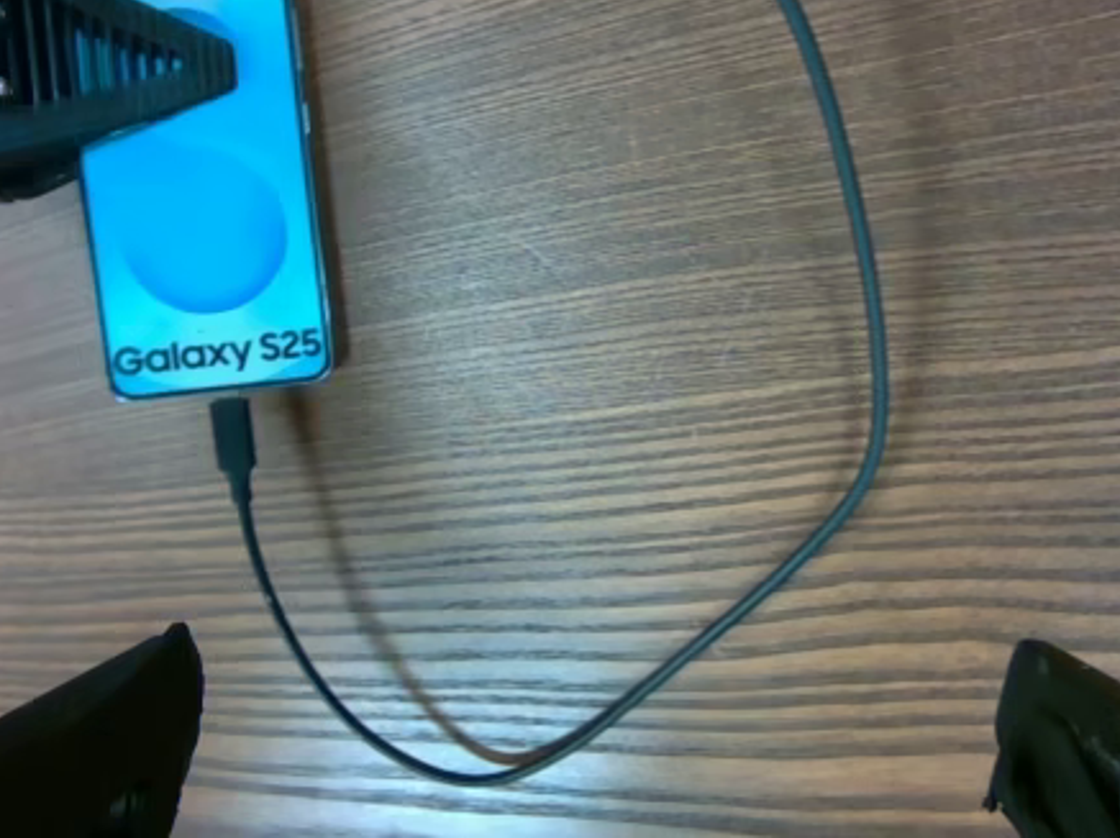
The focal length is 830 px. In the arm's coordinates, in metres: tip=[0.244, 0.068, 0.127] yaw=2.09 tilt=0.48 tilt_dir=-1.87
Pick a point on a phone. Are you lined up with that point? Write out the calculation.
Phone: pixel (201, 193)
Going straight down, the gripper lands at: (773, 461)
Gap right in the picture ≈ -0.176 m
Gap up in the picture ≈ 0.077 m
Picture right, in the arm's axes = (cos(yaw), sin(yaw)) = (cos(2.09), sin(2.09)) = (-0.496, 0.868)
Picture up, in the arm's axes = (-sin(yaw), cos(yaw)) = (-0.868, -0.496)
Move = gap right · picture right + gap up · picture up = -0.176 · (-0.496, 0.868) + 0.077 · (-0.868, -0.496) = (0.020, -0.191) m
New position = tip + move = (0.244, 0.068) + (0.020, -0.191) = (0.264, -0.123) m
Distance to move = √(0.020² + (-0.191)²) = 0.192 m
Lined up (within 0.02 m)? 0.192 ≥ 0.02, so no
